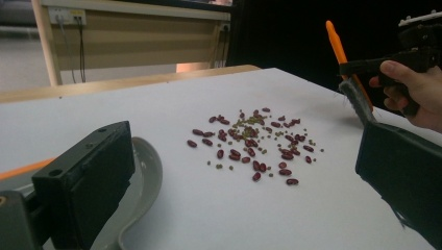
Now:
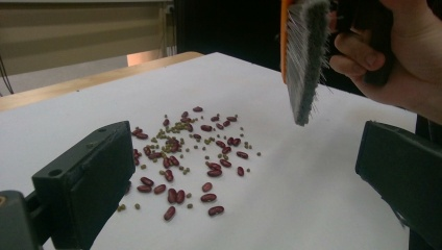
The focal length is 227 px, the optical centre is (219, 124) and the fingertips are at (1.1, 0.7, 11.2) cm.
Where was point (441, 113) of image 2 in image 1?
out of view
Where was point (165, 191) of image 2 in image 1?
[250, 161]
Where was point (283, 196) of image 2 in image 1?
[345, 183]
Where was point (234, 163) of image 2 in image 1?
[302, 152]
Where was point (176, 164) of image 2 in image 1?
[256, 145]
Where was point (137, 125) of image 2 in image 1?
[219, 113]
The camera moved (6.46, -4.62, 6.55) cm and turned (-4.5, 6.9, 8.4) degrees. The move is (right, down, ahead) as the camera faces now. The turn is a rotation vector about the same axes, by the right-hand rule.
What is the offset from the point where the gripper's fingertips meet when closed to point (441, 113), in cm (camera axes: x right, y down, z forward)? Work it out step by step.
In image 1: out of view, so can't triangulate
Depth: about 21.1 cm
Right of the camera: about 20.8 cm
Down from the camera: about -1.1 cm
From the fingertips = (right, down, depth) - fingertips = (20.8, -1.1, 21.1) - (1.1, 0.7, 11.2) = (19.7, -1.8, 9.9) cm
If I closed now, would that point be between the fingertips? no
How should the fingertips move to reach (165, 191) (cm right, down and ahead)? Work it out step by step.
In image 1: (250, 161)
Lens distortion: small
Without the rotation = (250, 161) rotated by (4.5, -6.9, -8.4) degrees = (226, 140)
Shift in x = 226 - 165 = 61 px
Pixels from centre = 226 - 219 = 7 px
Depth = (focal length * move right - pixels from centre * move ahead) / shift = (227 * 6.46 - 7 * 6.55) / 61 = (1466.42 - 45.85) / 61 = 1420.57 / 61 = 23.3 cm
Right of the camera: about -5.7 cm
Down from the camera: about 6.9 cm
From the fingertips = (right, down, depth) - fingertips = (-5.7, 6.9, 23.3) - (1.1, 0.7, 11.2) = (-6.8, 6.2, 12.1) cm
If I closed now, would that point be between the fingertips? no
